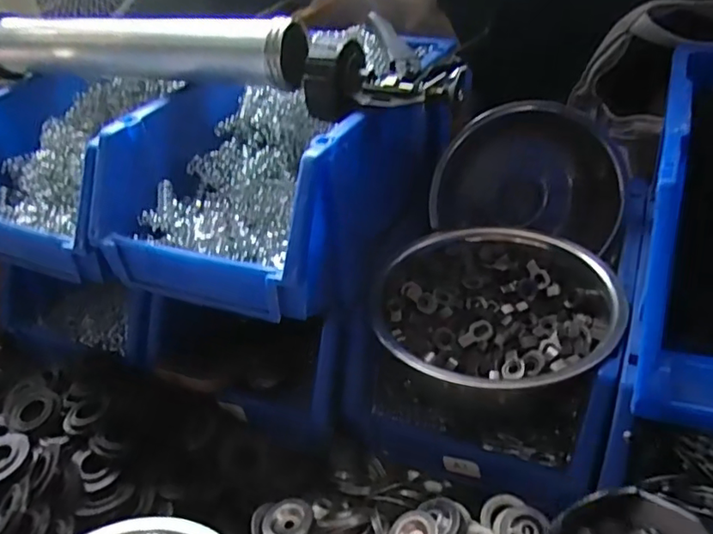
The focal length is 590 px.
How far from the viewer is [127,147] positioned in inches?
19.19

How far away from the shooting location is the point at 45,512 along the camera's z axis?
45.7 cm

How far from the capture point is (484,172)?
0.642m

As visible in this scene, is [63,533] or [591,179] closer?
[63,533]

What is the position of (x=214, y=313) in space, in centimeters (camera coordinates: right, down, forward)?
(-13.4, 4.4, 55.6)

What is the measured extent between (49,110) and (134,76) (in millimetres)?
137

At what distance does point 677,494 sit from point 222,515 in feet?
1.128

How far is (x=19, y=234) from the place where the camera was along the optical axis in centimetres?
52.4

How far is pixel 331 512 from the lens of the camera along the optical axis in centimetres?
47.4

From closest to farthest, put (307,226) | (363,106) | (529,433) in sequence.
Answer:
1. (307,226)
2. (363,106)
3. (529,433)

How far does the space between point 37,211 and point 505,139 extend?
47.0 centimetres

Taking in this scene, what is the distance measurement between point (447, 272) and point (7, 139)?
18.48 inches

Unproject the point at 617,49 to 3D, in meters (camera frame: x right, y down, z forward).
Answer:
(0.264, -0.221, 0.597)

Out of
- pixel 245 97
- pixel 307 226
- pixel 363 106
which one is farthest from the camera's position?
pixel 245 97

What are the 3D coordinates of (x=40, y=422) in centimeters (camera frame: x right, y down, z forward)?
(-28.3, 14.0, 52.9)

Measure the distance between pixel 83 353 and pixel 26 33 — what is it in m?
0.342

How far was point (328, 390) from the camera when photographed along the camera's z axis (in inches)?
19.39

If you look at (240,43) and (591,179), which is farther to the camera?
(591,179)

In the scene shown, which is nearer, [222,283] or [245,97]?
[222,283]

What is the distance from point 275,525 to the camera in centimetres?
46.2

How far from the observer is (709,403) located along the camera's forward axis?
0.341 m

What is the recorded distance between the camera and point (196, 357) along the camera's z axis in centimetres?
55.1

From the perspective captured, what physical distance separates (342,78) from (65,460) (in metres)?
0.380
